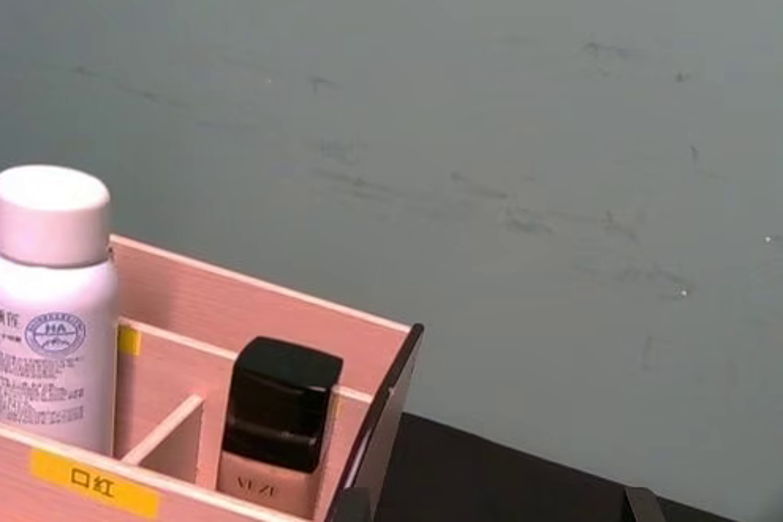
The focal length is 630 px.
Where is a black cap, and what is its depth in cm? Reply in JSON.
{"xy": [283, 380], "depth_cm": 22.7}
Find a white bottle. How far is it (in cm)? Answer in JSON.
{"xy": [51, 285], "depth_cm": 21.6}
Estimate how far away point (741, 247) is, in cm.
41.2
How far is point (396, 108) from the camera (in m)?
0.414
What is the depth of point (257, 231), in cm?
46.3
